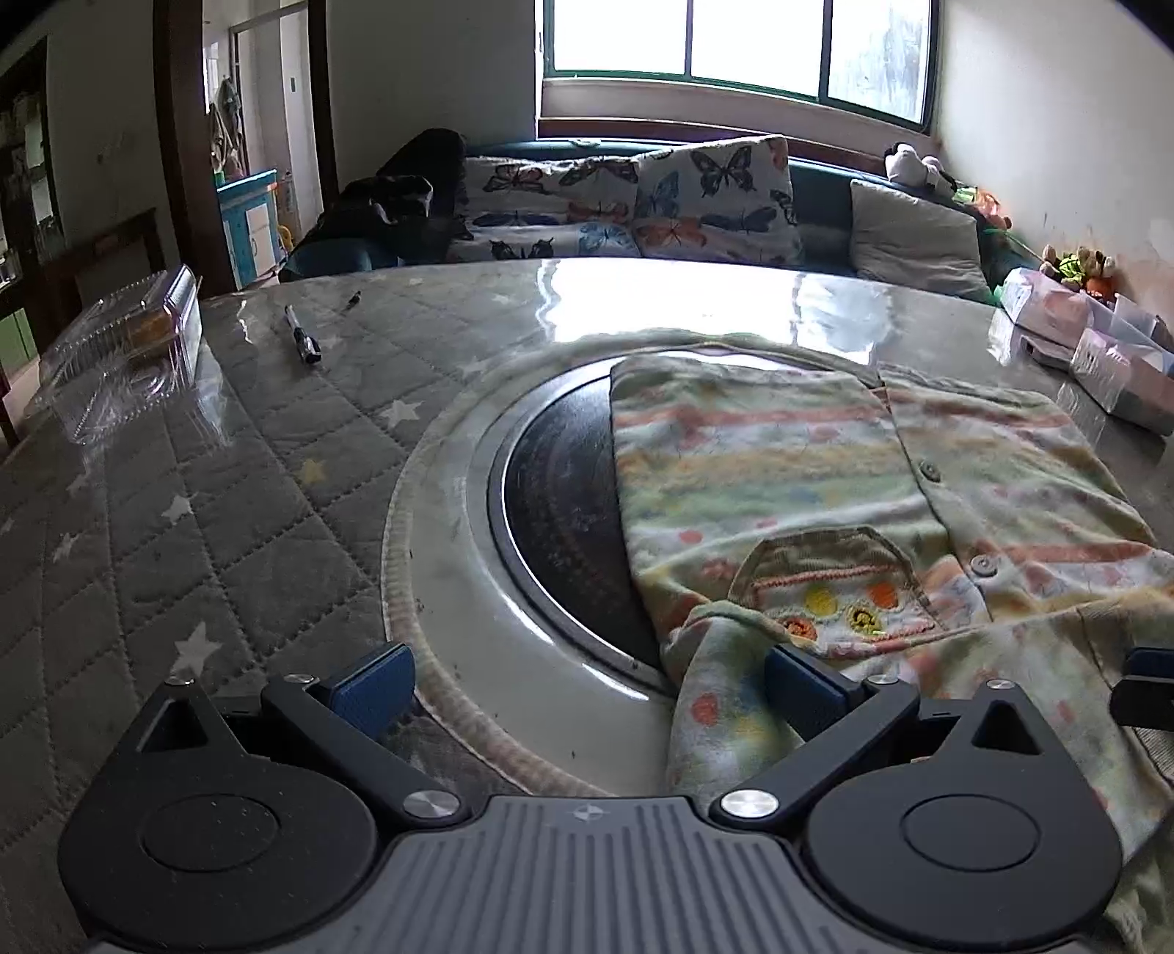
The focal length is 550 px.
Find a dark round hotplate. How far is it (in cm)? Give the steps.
Location: (566, 507)
Opposite edges: (514, 543), (620, 523)
Size in pixels = sqrt((620 - 514)^2 + (543 - 523)^2) = 108 px
True size: about 4.4 cm
Distance from the camera = focal length * true size / size in pixels = 550 * 4.4 / 108 = 22.4 cm
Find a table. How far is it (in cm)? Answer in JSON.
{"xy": [221, 529], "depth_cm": 20.9}
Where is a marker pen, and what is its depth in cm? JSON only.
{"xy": [303, 343], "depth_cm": 33.2}
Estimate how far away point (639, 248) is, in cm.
158.6
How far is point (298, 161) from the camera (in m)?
2.924
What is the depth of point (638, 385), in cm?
28.7
